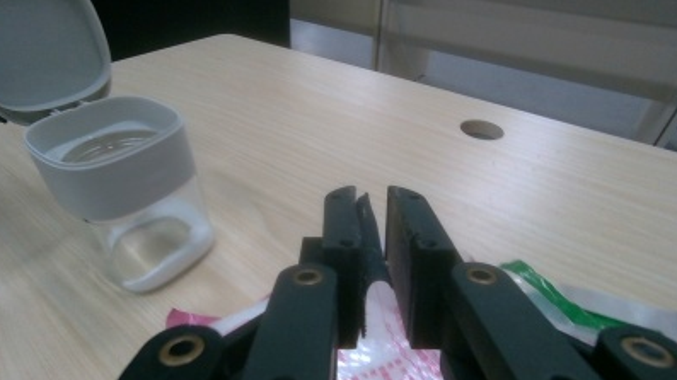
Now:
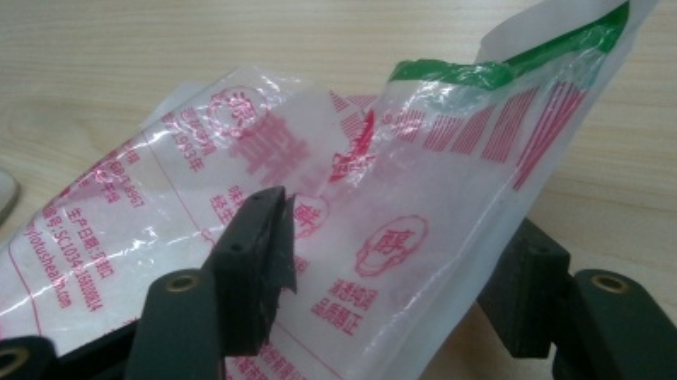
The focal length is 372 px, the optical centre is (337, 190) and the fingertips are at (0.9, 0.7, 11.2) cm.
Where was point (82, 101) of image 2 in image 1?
[258, 189]
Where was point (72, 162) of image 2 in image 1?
[252, 235]
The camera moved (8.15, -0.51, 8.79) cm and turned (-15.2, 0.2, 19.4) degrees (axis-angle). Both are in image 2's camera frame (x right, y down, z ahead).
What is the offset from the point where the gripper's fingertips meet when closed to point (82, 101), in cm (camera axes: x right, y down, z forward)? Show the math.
Same point in image 1: (258, 189)
Lens distortion: small
With the camera's turn undone = (258, 189) rotated by (15.2, -0.2, -19.4) degrees = (242, 118)
Shift in x = 242 - 82 = 160 px
Pixels from centre = 242 - 337 = -95 px
Depth = (focal length * move right - pixels from centre * move ahead) / shift = (372 * 8.15 - (-95) * 8.79) / 160 = (3031.8 - (-835.05)) / 160 = 3866.85 / 160 = 24.2 cm
Right of the camera ≈ -16.8 cm
Down from the camera ≈ -5.9 cm
From the fingertips = (right, down, depth) - fingertips = (-16.8, -5.9, 24.2) - (0.9, 0.7, 11.2) = (-17.7, -6.6, 13.0) cm
Between the fingers? no
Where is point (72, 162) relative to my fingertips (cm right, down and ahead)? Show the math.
Same point in image 1: (252, 235)
Lens distortion: small
With the camera's turn undone = (252, 235) rotated by (15.2, -0.2, -19.4) degrees = (254, 164)
Shift in x = 254 - 72 = 182 px
Pixels from centre = 254 - 337 = -83 px
Depth = (focal length * move right - pixels from centre * move ahead) / shift = (372 * 8.15 - (-83) * 8.79) / 182 = (3031.8 - (-729.57)) / 182 = 3761.37 / 182 = 20.7 cm
Right of the camera ≈ -14.9 cm
Down from the camera ≈ -1.6 cm
From the fingertips = (right, down, depth) - fingertips = (-14.9, -1.6, 20.7) - (0.9, 0.7, 11.2) = (-15.8, -2.3, 9.5) cm
Between the fingers? no
